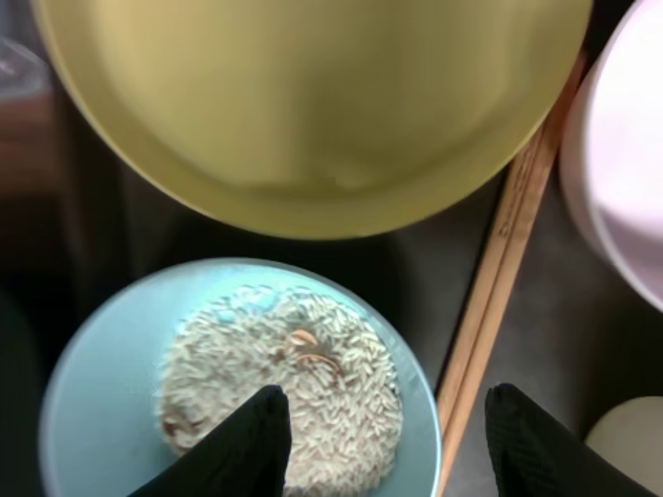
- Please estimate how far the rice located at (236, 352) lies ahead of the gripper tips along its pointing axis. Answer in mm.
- Around 68 millimetres forward.
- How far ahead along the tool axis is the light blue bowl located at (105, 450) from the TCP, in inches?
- 1.4 inches along the approach axis.
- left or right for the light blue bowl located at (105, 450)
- Left for the light blue bowl located at (105, 450).
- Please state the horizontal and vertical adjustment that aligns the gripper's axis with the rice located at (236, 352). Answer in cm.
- You'd move 5.6 centimetres to the left and 4.1 centimetres down.
